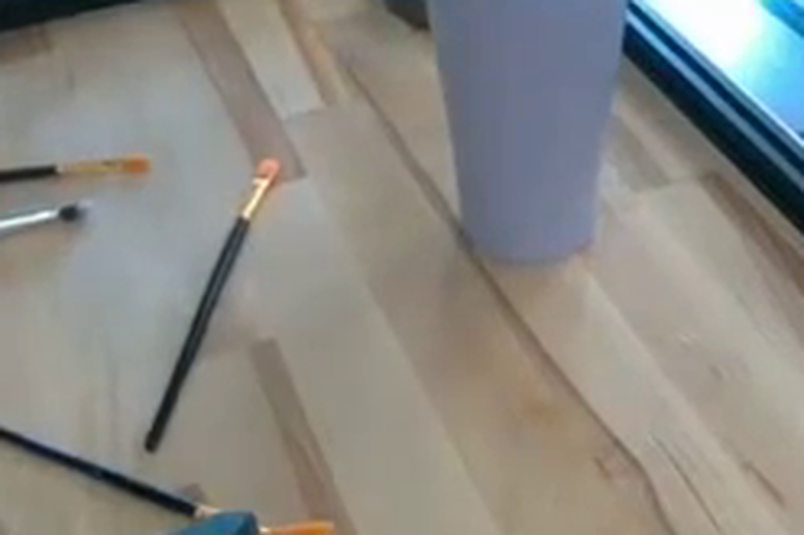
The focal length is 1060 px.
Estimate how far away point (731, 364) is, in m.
0.412
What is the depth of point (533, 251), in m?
0.444
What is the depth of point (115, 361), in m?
0.414
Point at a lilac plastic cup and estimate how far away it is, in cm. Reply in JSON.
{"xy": [523, 34], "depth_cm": 36.5}
